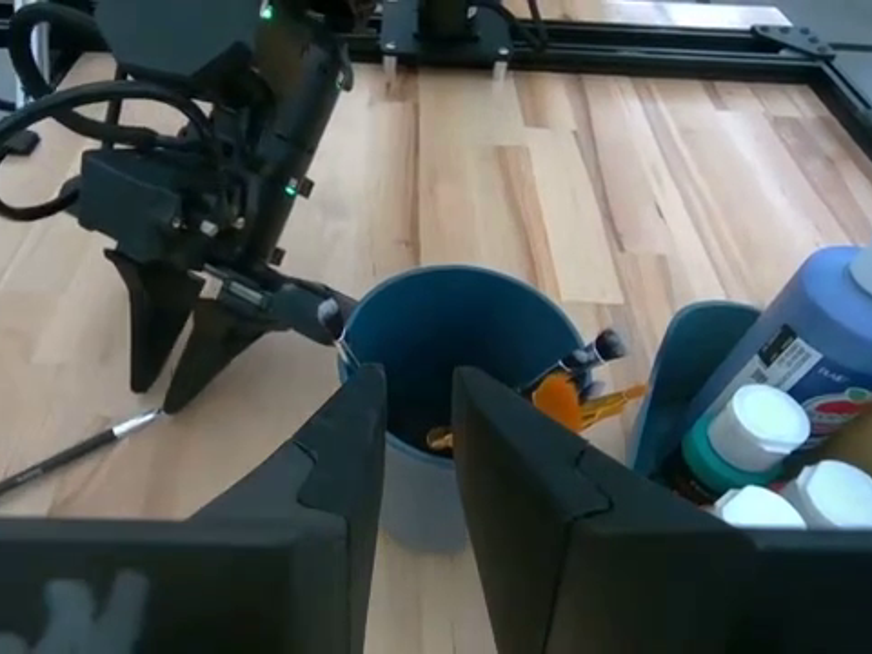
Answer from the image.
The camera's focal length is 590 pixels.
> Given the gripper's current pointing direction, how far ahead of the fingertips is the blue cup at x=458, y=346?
I'd say 12.8 cm.
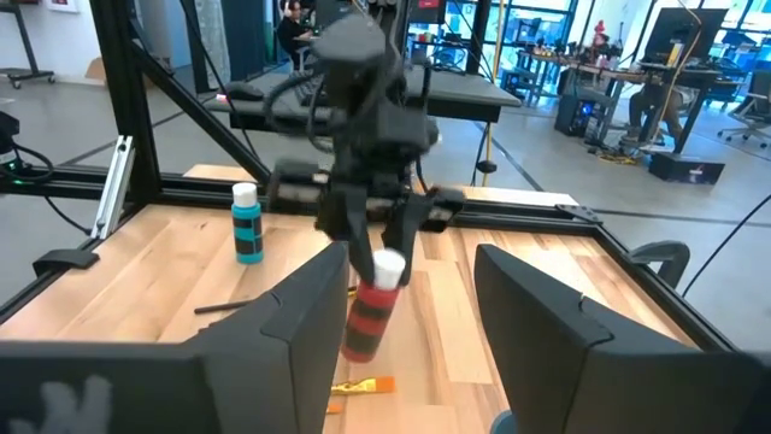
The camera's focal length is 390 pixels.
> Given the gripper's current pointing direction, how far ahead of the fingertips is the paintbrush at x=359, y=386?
I'd say 17.1 cm.
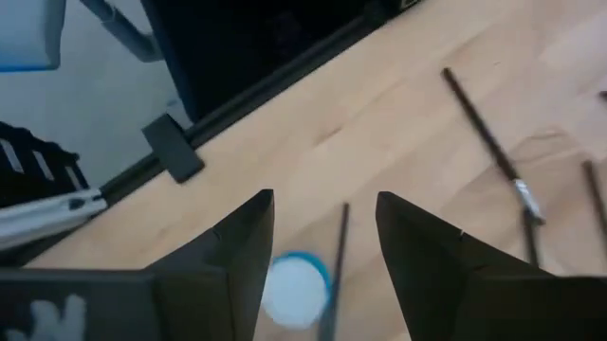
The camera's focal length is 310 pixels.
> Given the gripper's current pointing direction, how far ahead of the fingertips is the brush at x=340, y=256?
I'd say 8.8 cm.
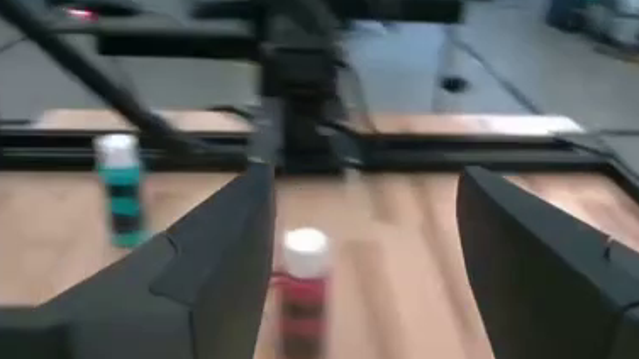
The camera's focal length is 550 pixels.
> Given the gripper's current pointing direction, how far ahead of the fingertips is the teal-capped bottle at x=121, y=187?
I'd say 32.2 cm.
